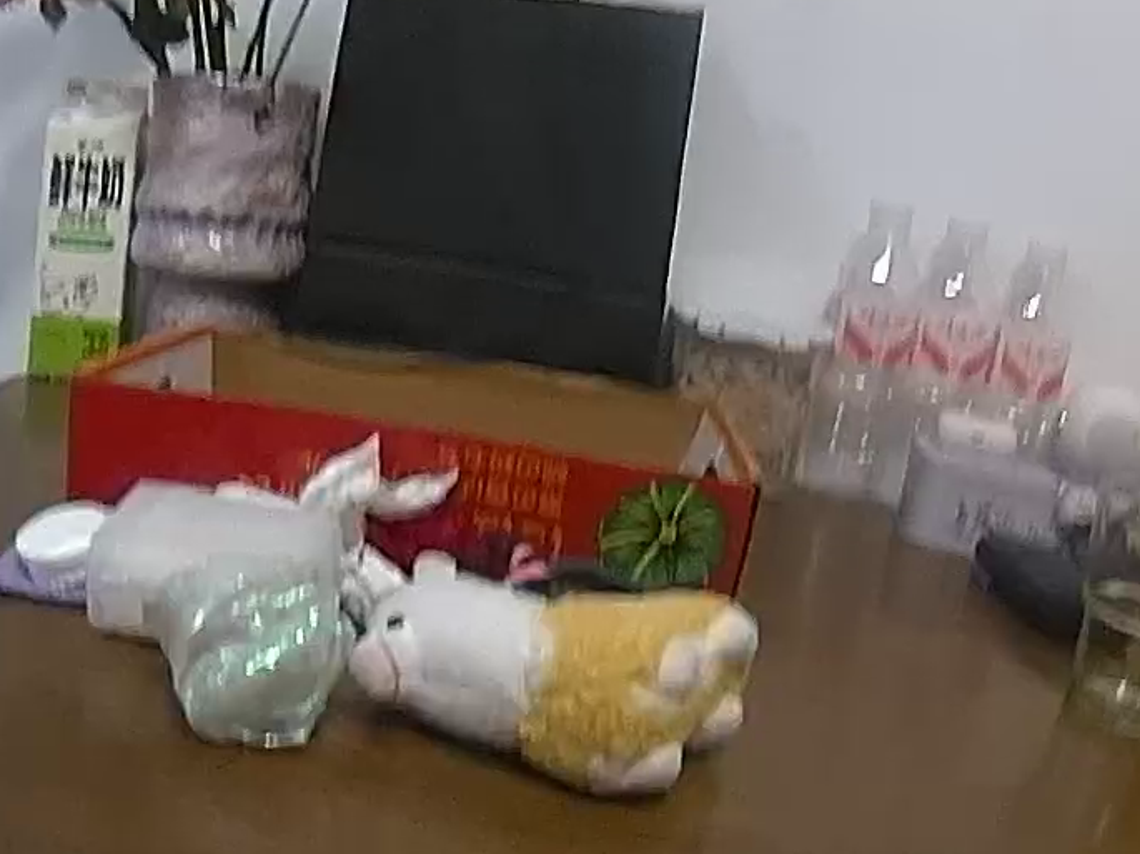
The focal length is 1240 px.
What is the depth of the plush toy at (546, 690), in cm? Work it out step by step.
True size: about 5.3 cm
Edge pixels: (536, 766), (560, 598)
Size in the image = sqrt((560 - 536)^2 + (766 - 598)^2) = 170 px
Depth = focal length * true size / size in the image = 1240 * 5.3 / 170 = 38.7 cm
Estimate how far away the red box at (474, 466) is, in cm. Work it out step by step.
True size: about 31.8 cm
Edge pixels: (68, 408), (755, 506)
Size in the image = sqrt((755 - 68)^2 + (506 - 408)^2) = 694 px
Depth = focal length * true size / size in the image = 1240 * 31.8 / 694 = 56.8 cm
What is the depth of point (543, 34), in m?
0.75
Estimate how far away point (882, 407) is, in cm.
81.8
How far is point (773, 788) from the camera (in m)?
0.41
